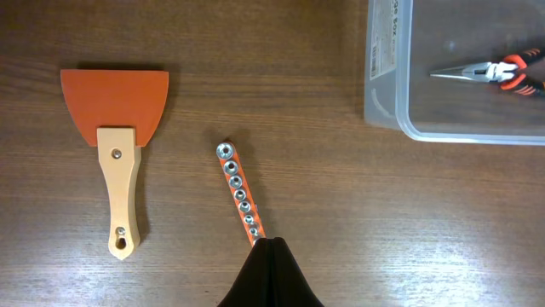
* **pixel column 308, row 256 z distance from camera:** 29.4 centimeters
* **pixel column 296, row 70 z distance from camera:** 27.3 centimeters
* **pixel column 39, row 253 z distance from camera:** 28.2 centimeters
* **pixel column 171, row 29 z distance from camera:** 26.4 centimeters
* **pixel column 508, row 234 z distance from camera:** 30.0 centimeters
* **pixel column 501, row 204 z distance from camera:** 29.6 centimeters
